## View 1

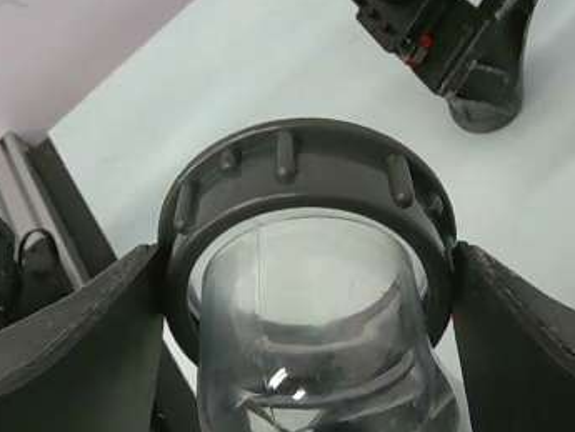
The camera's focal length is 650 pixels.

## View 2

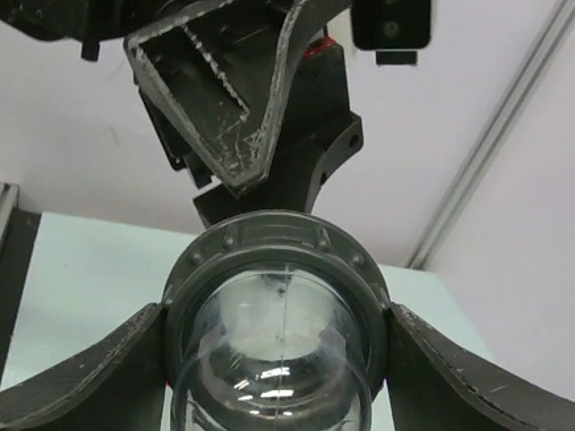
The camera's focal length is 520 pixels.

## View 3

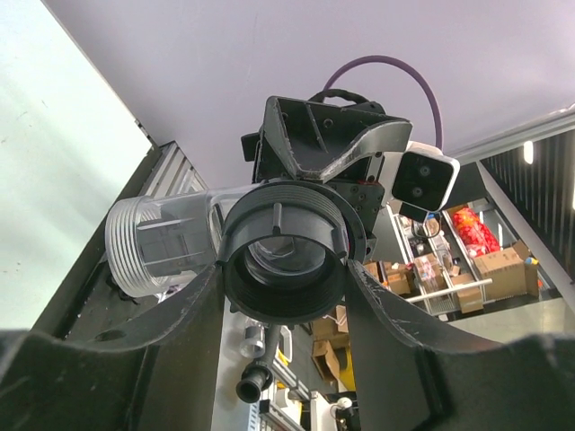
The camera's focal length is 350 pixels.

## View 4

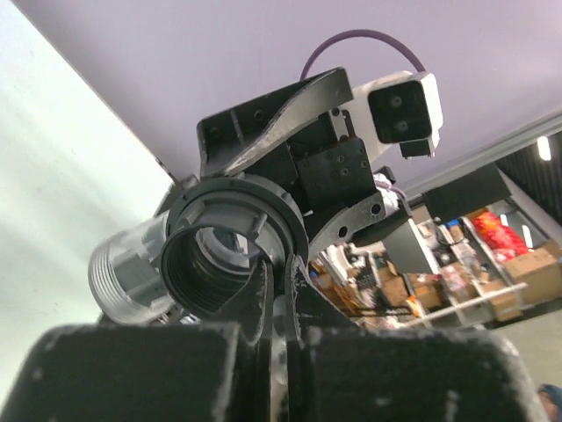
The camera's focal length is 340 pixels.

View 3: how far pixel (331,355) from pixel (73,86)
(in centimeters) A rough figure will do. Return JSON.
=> {"result_cm": 361}
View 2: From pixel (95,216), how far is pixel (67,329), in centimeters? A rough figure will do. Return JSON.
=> {"result_cm": 29}
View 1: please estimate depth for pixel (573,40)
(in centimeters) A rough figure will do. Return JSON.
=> {"result_cm": 51}
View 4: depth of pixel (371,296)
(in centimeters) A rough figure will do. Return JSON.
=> {"result_cm": 399}
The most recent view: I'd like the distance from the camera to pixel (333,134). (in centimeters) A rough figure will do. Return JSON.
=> {"result_cm": 24}
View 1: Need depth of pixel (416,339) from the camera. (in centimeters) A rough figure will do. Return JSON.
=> {"result_cm": 13}
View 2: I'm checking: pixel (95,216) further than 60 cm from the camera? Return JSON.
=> {"result": true}
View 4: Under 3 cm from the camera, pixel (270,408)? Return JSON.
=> {"result": false}
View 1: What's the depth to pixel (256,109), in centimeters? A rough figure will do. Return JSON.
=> {"result_cm": 65}
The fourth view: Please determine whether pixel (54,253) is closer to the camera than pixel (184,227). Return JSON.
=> {"result": false}
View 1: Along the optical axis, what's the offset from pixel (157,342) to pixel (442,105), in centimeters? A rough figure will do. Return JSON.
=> {"result_cm": 41}
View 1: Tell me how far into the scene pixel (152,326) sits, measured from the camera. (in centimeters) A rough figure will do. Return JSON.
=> {"result_cm": 13}
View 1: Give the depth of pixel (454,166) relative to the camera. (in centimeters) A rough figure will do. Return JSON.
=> {"result_cm": 51}
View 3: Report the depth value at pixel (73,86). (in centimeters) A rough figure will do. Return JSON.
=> {"result_cm": 59}
